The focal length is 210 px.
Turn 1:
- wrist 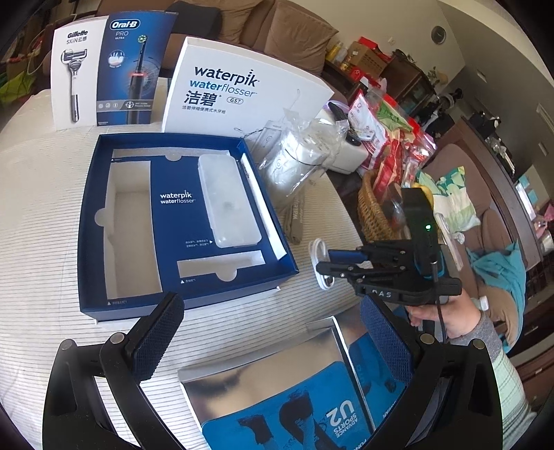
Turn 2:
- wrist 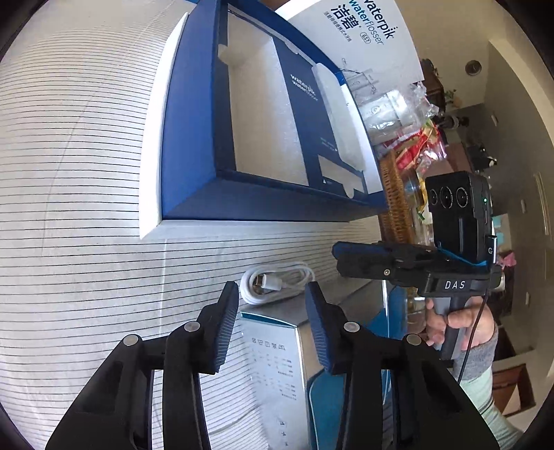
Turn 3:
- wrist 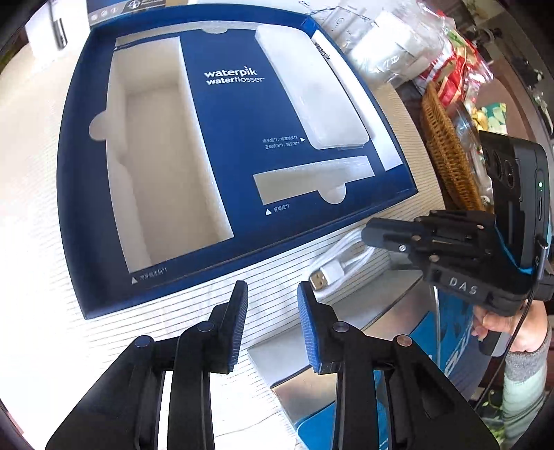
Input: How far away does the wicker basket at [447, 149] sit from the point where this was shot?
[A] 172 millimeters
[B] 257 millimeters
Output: B
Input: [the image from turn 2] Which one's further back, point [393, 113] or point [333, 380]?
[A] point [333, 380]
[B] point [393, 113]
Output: B
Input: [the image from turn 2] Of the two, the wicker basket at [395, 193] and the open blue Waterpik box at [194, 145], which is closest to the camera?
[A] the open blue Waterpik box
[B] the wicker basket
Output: A
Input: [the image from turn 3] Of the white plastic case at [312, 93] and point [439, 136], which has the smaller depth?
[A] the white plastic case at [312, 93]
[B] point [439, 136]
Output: A
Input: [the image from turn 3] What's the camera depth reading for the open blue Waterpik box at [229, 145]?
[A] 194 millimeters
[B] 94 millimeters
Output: B
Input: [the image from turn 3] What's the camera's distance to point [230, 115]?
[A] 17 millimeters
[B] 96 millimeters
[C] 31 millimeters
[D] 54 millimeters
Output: B
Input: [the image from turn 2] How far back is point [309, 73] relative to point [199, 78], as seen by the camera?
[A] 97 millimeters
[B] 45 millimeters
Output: A
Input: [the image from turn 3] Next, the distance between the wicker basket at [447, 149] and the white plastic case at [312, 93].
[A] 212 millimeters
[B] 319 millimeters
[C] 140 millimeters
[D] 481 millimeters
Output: B
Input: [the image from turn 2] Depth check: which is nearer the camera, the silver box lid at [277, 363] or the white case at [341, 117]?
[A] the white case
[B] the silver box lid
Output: B
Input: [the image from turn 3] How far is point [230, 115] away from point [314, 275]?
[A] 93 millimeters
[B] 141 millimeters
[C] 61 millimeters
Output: B
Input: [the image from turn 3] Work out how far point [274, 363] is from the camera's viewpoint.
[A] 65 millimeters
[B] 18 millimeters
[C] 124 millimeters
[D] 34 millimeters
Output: C
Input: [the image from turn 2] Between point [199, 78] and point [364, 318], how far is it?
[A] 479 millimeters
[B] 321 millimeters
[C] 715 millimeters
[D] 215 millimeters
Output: D
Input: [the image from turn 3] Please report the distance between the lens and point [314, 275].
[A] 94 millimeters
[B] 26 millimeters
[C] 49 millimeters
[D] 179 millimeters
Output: D
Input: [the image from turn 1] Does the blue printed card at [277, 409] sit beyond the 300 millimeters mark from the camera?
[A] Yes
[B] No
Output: B
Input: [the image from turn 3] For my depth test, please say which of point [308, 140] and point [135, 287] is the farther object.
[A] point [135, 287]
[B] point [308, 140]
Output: B
